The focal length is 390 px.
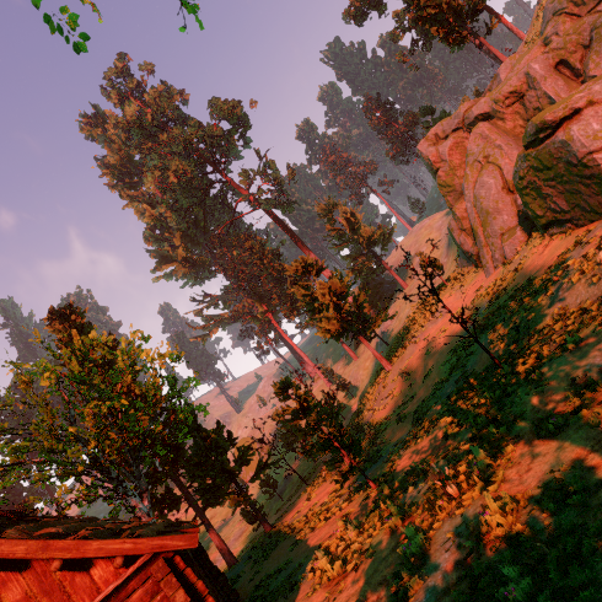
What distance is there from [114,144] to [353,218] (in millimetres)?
51966

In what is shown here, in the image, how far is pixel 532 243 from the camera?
804 inches

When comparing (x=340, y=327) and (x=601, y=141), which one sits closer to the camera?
(x=601, y=141)

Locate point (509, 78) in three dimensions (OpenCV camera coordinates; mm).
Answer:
(14740, -15685, 26955)

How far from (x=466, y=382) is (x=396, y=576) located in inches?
370

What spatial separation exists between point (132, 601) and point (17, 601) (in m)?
2.25

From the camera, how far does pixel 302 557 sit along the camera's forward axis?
13887 millimetres

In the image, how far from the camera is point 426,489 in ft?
34.4

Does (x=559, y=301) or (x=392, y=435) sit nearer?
(x=559, y=301)

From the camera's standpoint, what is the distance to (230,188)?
71285 millimetres

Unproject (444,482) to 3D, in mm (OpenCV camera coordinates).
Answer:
(3737, 4706, 9875)

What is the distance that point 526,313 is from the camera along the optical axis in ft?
46.6

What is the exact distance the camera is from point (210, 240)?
2511 inches

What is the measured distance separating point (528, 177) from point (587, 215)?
3601mm

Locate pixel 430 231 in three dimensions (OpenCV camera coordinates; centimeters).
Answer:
(1972, -1042, 5819)

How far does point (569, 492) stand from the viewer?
232 inches

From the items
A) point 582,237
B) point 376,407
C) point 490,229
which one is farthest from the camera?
point 376,407

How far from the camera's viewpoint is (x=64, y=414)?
1928 cm

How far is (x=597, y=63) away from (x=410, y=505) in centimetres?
2650

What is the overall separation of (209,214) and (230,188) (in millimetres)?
7988

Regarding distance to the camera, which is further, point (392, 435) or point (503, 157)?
point (503, 157)

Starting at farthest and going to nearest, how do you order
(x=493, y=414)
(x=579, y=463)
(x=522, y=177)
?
1. (x=522, y=177)
2. (x=493, y=414)
3. (x=579, y=463)

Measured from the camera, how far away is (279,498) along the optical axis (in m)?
37.9
